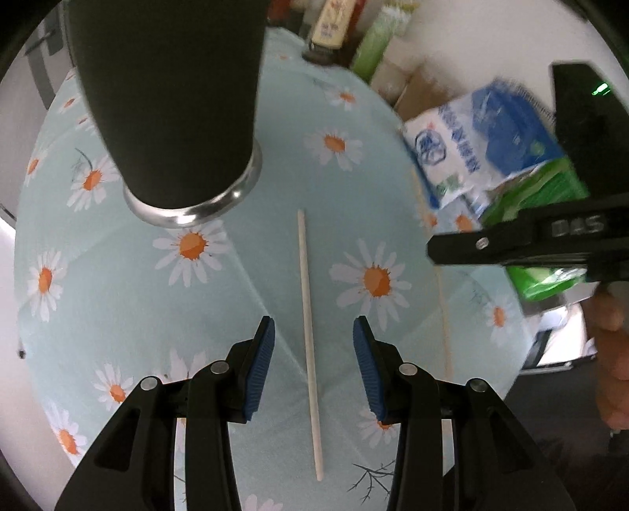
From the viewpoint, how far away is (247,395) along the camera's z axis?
0.07 meters

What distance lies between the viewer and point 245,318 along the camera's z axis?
0.14 m

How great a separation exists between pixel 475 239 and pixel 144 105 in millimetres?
169

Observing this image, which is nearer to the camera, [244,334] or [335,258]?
[244,334]

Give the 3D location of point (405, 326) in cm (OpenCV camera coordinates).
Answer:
(6.6, 4.7, 16.8)

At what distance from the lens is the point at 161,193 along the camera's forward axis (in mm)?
125

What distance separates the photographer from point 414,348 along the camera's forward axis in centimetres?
16.4

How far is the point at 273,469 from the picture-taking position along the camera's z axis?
0.11 meters

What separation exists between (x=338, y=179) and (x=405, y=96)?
0.16m

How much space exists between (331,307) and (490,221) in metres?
0.22

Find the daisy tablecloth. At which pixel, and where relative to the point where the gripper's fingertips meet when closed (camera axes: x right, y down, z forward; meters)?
[157, 298], offset (-0.102, -0.012, 0.000)

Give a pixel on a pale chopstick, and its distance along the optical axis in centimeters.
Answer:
(309, 337), 14.6 centimeters

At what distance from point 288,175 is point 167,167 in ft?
0.33

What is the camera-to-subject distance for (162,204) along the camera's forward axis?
13.5 cm

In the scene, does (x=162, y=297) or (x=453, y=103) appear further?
(x=453, y=103)

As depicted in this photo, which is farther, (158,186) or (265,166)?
(265,166)

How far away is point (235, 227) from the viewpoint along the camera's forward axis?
16.0 cm

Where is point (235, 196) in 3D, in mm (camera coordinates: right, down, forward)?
(-58, -47, 163)

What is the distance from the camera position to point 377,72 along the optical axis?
0.23 m
